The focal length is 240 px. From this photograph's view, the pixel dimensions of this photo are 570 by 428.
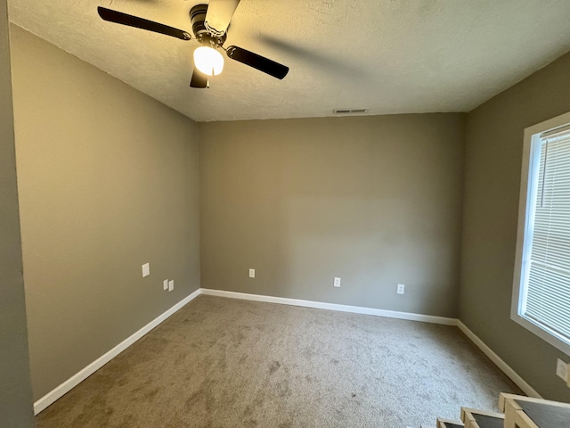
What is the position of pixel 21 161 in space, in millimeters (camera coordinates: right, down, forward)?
(-1627, -322, 1484)

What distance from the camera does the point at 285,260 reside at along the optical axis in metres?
3.24

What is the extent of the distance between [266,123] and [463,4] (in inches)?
88.3

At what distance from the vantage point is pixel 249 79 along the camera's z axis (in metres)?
2.08

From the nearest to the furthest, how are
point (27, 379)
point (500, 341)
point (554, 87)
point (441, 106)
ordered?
point (27, 379) → point (554, 87) → point (500, 341) → point (441, 106)

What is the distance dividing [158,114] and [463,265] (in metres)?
3.80

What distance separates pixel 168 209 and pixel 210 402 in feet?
6.48

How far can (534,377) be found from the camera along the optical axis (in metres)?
1.78

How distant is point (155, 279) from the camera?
2652 mm

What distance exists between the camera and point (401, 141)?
2.85 meters

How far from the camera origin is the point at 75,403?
1684 mm

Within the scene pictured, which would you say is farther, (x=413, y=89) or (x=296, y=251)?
(x=296, y=251)

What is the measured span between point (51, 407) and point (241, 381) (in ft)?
4.24

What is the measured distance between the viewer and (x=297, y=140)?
3102mm

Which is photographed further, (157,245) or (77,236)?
(157,245)

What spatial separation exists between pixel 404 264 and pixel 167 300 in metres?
2.88

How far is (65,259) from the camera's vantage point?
176 cm

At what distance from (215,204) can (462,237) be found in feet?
10.2

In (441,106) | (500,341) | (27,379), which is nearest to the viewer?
(27,379)

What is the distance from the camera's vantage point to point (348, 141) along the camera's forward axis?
117 inches

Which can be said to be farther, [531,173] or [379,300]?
[379,300]

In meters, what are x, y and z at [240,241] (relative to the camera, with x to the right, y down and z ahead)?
(-0.63, 0.38, 3.35)

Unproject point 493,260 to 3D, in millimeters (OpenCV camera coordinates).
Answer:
(1963, 439, 2256)
